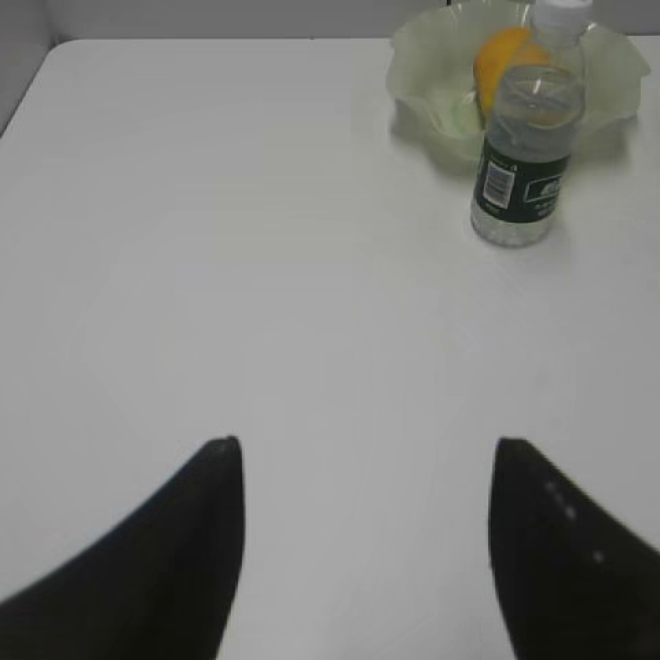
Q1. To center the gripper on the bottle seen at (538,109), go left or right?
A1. right

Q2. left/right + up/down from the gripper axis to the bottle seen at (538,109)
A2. right 0.108 meters / up 0.040 meters

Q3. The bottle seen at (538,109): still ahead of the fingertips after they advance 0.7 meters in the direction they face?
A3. nope

